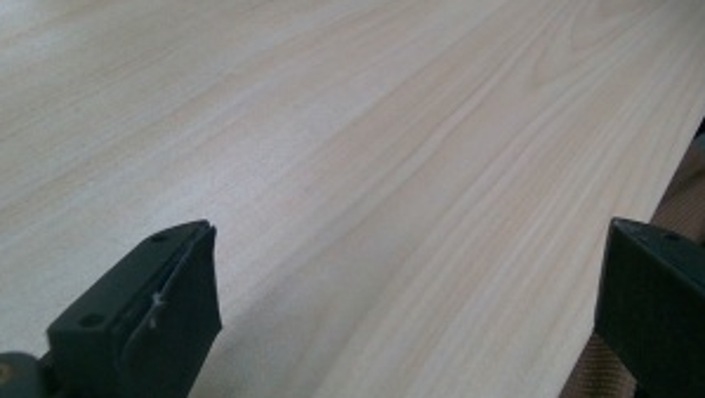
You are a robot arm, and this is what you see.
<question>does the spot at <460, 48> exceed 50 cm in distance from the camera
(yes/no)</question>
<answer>no</answer>
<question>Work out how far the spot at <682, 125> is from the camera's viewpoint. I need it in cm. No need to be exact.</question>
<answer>Roughly 24 cm.</answer>
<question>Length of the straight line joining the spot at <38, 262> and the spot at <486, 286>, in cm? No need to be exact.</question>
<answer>That's roughly 13 cm.</answer>
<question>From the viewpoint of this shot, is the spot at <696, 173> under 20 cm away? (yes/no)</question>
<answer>no</answer>
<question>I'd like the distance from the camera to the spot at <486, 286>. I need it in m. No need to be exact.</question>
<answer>About 0.16 m.</answer>
